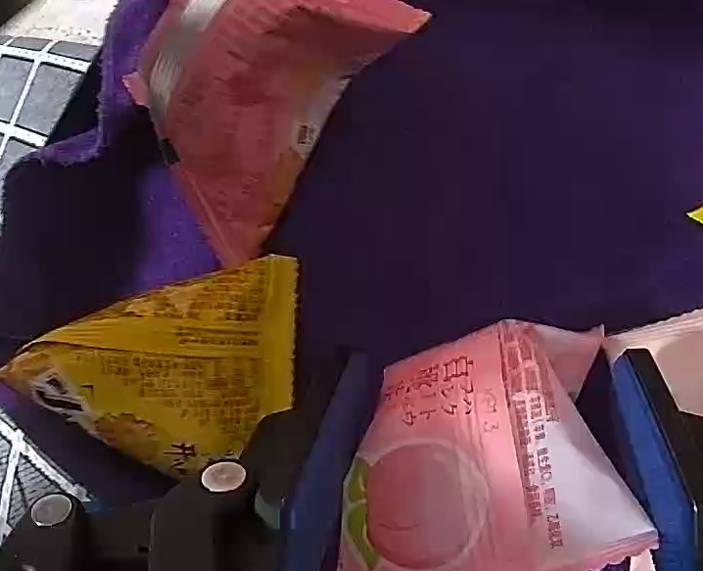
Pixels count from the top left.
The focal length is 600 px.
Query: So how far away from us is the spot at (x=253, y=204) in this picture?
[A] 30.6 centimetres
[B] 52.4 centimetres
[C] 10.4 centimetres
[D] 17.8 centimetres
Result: D
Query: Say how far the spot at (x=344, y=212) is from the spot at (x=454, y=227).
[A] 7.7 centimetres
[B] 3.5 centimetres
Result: B
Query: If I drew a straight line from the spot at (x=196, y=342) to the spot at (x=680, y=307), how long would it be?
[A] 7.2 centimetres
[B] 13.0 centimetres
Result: B
